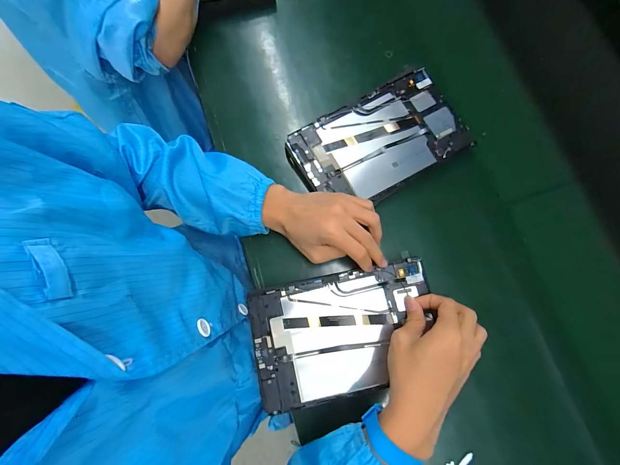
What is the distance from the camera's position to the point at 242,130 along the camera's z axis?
1.502 ft

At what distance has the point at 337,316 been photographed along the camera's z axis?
1.223ft

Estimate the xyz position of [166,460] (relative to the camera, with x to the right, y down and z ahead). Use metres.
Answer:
(-0.110, 0.176, 0.216)

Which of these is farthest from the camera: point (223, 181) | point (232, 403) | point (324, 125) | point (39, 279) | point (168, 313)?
point (324, 125)

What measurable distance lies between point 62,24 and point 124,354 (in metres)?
0.454

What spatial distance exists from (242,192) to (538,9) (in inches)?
36.74

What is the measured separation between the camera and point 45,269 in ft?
0.571

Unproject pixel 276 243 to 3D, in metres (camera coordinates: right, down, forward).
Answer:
(-0.049, 0.016, 0.407)

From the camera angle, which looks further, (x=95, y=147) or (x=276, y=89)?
(x=276, y=89)

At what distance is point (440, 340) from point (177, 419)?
262mm

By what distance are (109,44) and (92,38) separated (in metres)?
0.049

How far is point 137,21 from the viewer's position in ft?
1.169

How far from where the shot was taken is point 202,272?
325mm

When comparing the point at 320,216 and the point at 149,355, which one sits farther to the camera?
the point at 320,216

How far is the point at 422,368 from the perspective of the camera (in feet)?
0.961

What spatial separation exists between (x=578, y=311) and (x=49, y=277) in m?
0.581

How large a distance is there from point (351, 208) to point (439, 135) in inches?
7.54

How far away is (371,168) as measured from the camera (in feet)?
1.356

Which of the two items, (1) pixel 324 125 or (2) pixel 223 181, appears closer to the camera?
(2) pixel 223 181

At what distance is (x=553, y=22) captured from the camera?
723 mm

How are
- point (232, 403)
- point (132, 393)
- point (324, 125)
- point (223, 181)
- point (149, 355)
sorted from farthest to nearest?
1. point (324, 125)
2. point (223, 181)
3. point (232, 403)
4. point (149, 355)
5. point (132, 393)

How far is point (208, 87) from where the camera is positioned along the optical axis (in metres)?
0.492

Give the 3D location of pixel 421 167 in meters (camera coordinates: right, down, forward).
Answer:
(0.163, -0.095, 0.409)
